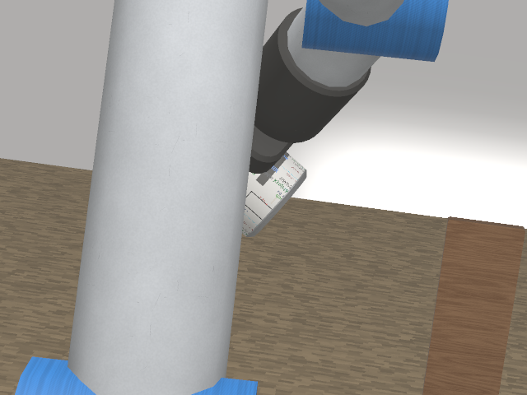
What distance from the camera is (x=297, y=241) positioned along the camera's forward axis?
14.310 ft

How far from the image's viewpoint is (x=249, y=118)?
0.46m

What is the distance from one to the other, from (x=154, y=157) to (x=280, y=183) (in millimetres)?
502

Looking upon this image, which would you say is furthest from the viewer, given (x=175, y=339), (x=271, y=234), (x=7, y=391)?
(x=271, y=234)

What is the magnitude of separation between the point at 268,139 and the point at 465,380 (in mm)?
1959

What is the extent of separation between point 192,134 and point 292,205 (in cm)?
442.0

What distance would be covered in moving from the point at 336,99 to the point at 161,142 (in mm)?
389

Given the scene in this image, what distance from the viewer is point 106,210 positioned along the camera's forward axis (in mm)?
436

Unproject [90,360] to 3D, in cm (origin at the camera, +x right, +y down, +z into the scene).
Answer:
(-6.3, 5.9, 42.8)

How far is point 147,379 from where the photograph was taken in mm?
421

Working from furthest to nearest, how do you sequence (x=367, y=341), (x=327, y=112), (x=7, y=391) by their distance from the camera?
1. (x=367, y=341)
2. (x=7, y=391)
3. (x=327, y=112)

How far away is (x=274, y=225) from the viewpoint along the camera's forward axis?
178.42 inches

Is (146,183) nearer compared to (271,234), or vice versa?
(146,183)

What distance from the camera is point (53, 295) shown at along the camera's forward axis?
3.56 m

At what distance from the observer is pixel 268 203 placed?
0.93 m

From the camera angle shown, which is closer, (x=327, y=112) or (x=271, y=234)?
(x=327, y=112)

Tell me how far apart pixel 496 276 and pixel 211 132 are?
227.2 centimetres

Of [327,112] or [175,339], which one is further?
[327,112]

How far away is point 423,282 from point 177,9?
12.027ft

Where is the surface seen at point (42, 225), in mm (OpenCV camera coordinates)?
(-796, 102, 4235)

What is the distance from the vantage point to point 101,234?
435mm

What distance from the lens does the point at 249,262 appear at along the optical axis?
4068mm

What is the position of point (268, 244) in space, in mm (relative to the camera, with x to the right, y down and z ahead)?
(16, 173, 4285)
